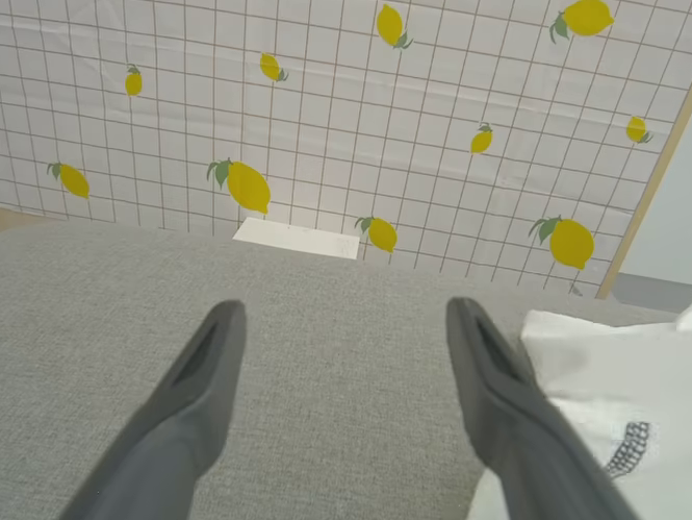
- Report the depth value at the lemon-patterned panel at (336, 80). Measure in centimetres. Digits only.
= 81.1
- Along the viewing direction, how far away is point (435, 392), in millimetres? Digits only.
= 288
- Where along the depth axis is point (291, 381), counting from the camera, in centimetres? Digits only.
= 28.0
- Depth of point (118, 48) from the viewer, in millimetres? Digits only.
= 813
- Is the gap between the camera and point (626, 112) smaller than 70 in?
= Yes.
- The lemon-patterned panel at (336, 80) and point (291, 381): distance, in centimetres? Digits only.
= 63.5
